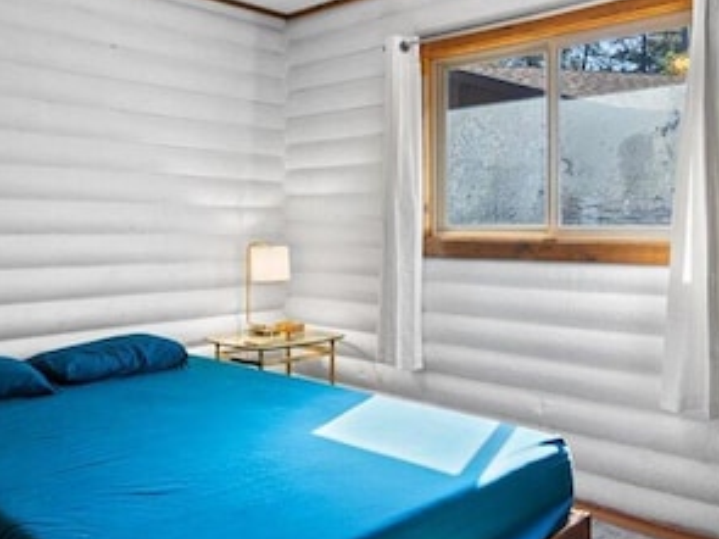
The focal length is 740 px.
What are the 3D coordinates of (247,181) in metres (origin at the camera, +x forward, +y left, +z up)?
(4.71, 0.74, 0.57)

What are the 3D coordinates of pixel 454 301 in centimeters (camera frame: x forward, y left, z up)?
(418, -50, -17)

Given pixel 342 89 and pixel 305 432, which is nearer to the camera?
pixel 305 432

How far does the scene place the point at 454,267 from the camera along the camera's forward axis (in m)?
4.18

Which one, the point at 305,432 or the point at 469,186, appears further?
the point at 469,186

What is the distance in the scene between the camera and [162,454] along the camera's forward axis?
7.79ft

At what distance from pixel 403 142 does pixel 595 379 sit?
1.59m

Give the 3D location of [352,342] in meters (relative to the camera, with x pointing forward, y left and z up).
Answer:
(4.63, 0.07, -0.45)

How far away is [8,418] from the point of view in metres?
2.69

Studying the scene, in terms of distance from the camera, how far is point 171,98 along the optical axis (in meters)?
4.21

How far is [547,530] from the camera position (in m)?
2.50

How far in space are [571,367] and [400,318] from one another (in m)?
0.93

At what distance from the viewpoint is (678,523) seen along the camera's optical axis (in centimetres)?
343

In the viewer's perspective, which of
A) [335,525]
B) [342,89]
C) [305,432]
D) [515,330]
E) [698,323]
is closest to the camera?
[335,525]

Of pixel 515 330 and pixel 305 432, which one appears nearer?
pixel 305 432

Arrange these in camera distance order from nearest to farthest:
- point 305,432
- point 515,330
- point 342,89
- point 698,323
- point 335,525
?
1. point 335,525
2. point 305,432
3. point 698,323
4. point 515,330
5. point 342,89

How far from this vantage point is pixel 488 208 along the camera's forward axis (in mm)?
4203

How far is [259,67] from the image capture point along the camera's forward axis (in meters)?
4.76

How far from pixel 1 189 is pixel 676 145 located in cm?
316

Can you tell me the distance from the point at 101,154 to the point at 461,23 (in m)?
2.08

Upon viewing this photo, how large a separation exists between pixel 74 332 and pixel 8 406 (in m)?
0.91

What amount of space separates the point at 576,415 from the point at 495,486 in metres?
1.61

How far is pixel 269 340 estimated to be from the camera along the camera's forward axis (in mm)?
4266
